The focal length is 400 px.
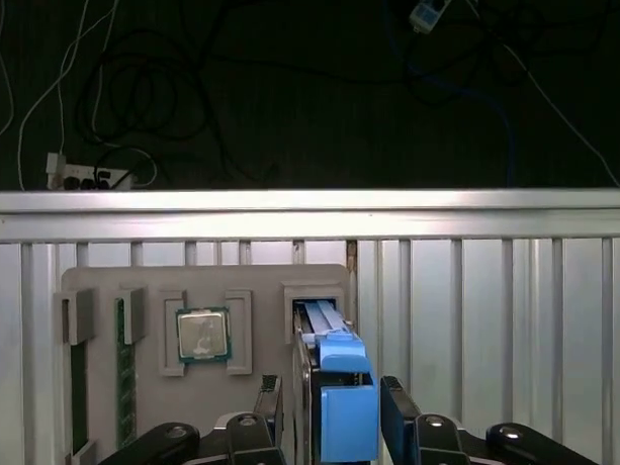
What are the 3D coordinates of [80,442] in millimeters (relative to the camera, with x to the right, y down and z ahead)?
(-159, 145, 271)

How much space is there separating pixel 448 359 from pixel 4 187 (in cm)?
126.8

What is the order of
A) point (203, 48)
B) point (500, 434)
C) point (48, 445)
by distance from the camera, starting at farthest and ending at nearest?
point (203, 48) → point (48, 445) → point (500, 434)

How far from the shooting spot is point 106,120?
1.106 meters

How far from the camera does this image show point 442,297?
0.988 feet

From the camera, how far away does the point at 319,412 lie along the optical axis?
0.141 metres

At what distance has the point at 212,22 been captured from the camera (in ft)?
3.617

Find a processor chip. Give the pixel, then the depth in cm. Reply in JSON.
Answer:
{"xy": [203, 336], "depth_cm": 27.3}

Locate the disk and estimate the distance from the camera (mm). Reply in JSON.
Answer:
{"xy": [348, 420], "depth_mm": 138}

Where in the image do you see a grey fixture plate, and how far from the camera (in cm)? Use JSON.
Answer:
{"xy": [257, 282], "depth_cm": 28.7}

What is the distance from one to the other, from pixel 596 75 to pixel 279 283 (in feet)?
4.304

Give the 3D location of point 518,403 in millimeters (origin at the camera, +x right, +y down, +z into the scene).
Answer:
(160, 132, 303)

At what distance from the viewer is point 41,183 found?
110.4 cm

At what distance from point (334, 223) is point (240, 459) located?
219 mm

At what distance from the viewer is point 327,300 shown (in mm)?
257

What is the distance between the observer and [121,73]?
1.106 metres

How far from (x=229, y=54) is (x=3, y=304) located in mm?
984

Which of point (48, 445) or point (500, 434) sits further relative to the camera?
point (48, 445)

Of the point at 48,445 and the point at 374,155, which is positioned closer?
the point at 48,445

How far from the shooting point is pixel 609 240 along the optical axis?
307 millimetres
